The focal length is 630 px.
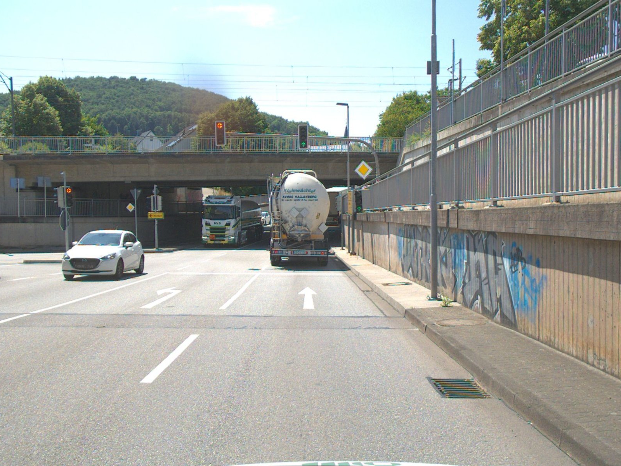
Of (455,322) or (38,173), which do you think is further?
(38,173)

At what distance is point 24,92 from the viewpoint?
73822 mm

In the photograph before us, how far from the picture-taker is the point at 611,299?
604 centimetres

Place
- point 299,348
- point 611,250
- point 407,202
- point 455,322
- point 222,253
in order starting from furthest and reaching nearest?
point 222,253, point 407,202, point 455,322, point 299,348, point 611,250

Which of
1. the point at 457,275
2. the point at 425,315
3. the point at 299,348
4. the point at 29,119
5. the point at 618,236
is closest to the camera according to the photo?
the point at 618,236

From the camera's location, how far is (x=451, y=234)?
490 inches

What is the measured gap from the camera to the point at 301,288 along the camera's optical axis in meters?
17.1

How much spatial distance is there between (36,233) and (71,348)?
3833 centimetres

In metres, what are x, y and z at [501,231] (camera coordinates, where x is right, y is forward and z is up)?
(2.76, 9.01, 0.02)

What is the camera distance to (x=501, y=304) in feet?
30.7

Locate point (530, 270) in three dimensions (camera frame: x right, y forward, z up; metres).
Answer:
(2.88, 8.19, -0.48)

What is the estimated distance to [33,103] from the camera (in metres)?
73.1

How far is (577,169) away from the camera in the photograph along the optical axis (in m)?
6.95

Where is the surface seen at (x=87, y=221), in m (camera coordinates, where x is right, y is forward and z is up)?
(-16.15, 45.52, 0.82)

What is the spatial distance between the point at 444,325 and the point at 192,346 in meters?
3.77

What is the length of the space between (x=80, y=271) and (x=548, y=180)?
1541 cm

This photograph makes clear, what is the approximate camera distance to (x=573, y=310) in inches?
271

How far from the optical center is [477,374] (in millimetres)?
6726

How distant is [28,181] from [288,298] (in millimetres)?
36804

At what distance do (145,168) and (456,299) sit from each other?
3805 centimetres

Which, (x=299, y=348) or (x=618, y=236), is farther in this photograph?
(x=299, y=348)

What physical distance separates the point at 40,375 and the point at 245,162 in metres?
41.3

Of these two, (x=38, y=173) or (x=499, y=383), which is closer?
(x=499, y=383)
